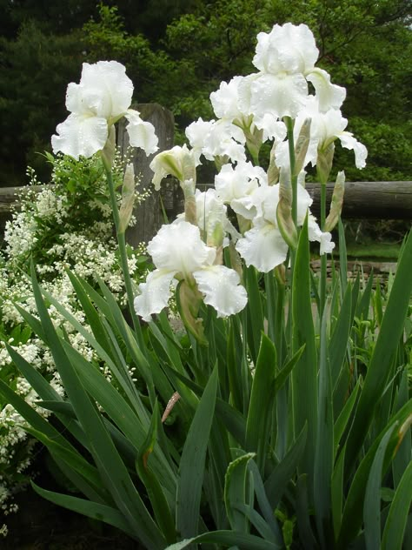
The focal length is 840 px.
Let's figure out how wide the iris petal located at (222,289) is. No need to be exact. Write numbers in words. Three inches.
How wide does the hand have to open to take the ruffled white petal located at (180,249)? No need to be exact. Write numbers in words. Three inches.
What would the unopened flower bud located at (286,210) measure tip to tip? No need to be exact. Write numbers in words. Four inches.
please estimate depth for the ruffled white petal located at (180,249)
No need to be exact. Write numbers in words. Forty-one inches.
